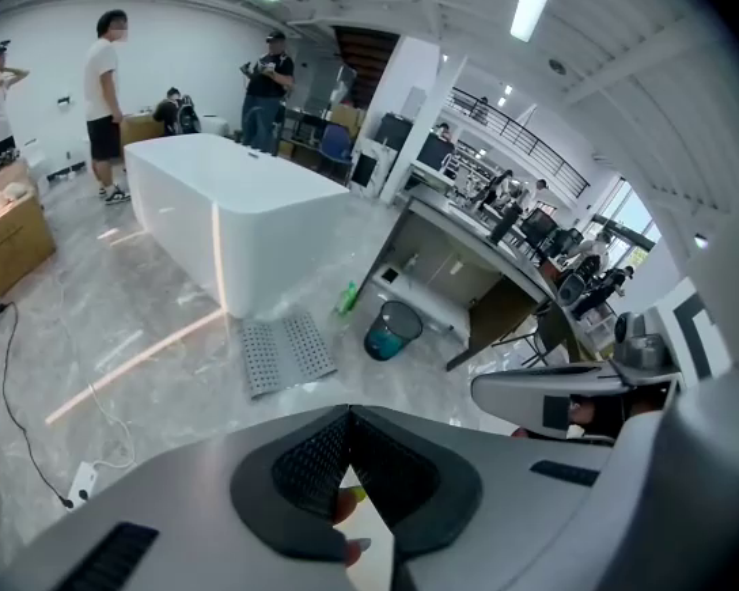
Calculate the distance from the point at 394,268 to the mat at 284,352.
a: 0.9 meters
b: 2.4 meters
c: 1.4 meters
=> a: 0.9 meters
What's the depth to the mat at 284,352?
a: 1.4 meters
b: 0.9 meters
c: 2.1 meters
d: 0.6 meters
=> b: 0.9 meters
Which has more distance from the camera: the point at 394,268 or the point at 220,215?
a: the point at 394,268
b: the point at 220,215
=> a: the point at 394,268
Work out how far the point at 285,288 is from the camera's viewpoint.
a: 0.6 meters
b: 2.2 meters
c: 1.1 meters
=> c: 1.1 meters
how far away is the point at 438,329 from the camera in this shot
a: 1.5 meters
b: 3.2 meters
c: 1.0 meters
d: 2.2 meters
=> a: 1.5 meters
